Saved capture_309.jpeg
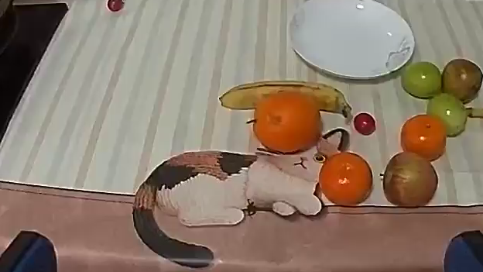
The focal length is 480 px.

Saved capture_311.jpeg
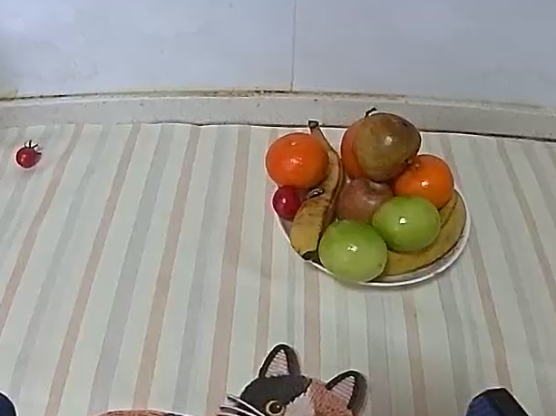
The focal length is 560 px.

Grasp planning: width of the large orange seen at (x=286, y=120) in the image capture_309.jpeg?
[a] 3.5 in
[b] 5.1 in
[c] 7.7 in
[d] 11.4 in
[a]
